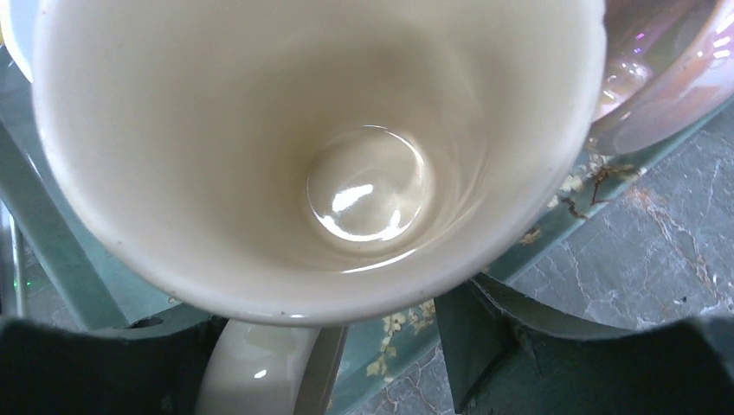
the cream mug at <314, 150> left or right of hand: left
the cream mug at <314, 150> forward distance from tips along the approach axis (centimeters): 4.2
